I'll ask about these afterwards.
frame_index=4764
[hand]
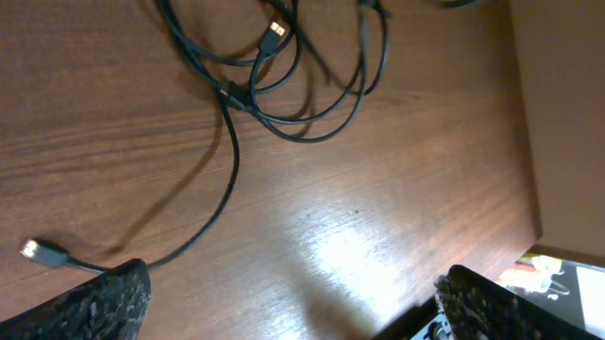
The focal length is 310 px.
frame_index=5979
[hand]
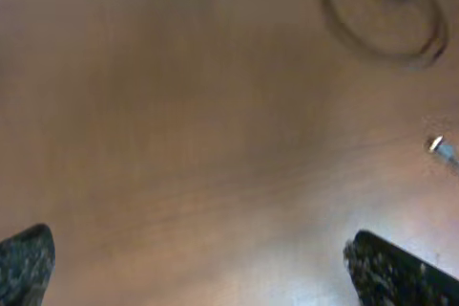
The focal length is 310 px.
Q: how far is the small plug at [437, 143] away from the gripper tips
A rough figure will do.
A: approximately 40 centimetres
